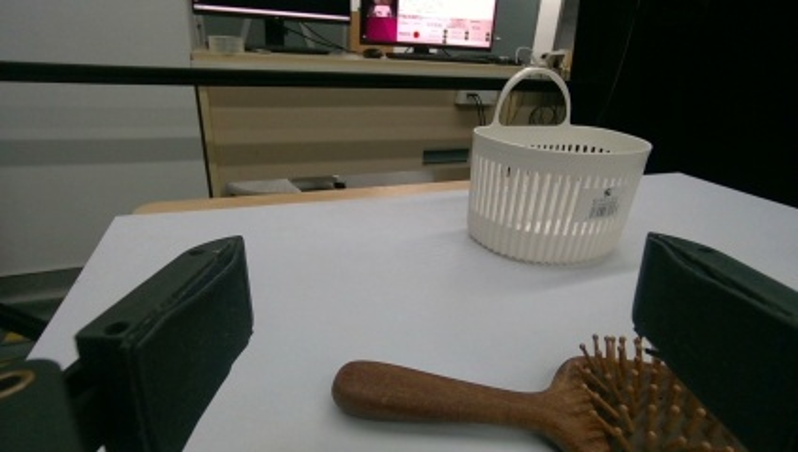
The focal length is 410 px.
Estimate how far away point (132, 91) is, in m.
1.201
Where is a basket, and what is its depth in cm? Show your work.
Pixel: (556, 174)
Edge pixels: (473, 144), (632, 199)
Size in the image = √((632 - 473)² + (199 - 144)²) = 168 px
Actual size ≈ 14.2 cm
Distance = focal length × actual size / size in the image = 410 × 14.2 / 168 = 34.7 cm
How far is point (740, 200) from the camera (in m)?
0.557
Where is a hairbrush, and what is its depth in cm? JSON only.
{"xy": [616, 403], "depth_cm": 18.8}
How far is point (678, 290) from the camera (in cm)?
7.9
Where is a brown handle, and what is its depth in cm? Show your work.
Pixel: (383, 390)
Edge pixels: (333, 385), (539, 410)
Size in the image = √((539 - 333)² + (410 - 385)²) = 208 px
Actual size ≈ 9.8 cm
Distance = focal length × actual size / size in the image = 410 × 9.8 / 208 = 19.3 cm
